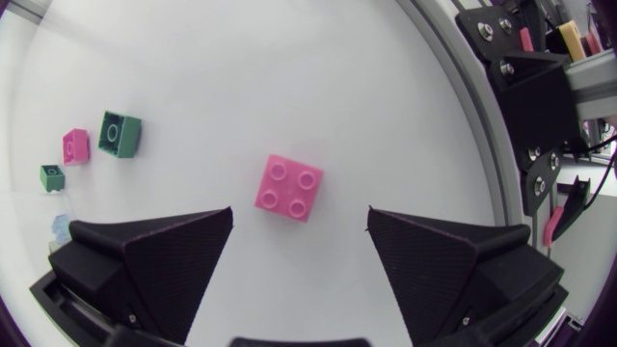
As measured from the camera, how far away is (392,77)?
13.6 cm

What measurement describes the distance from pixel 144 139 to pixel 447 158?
231 millimetres

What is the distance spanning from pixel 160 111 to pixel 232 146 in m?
0.068

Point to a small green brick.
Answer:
[52, 177]

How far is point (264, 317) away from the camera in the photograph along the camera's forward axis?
5.39 inches

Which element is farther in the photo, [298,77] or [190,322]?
[298,77]

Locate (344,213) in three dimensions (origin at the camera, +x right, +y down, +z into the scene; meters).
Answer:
(0.029, 0.036, 0.136)

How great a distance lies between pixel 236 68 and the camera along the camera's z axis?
0.138m

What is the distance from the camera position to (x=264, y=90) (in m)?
0.137

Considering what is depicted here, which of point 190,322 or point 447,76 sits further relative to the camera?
point 447,76

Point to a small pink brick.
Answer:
(75,146)

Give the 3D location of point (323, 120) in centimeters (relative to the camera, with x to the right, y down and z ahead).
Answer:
(1.5, -2.4, 13.7)

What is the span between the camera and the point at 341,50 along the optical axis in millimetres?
136

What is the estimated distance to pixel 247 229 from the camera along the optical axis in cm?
13.7

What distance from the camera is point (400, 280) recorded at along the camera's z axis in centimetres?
7.0

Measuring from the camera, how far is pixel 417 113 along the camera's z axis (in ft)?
0.444

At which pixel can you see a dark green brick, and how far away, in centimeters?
[120,133], 12.3 centimeters

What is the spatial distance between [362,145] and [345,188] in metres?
0.030

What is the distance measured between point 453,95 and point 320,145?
114mm
